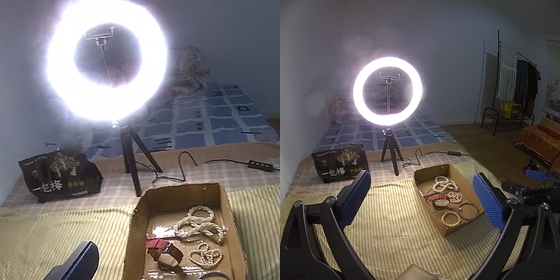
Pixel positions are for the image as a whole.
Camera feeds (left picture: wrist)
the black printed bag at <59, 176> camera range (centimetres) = 60.8
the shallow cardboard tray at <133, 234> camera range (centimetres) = 36.9
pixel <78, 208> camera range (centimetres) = 56.8
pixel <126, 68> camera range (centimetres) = 48.2
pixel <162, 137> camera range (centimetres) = 88.5
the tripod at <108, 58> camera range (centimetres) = 48.1
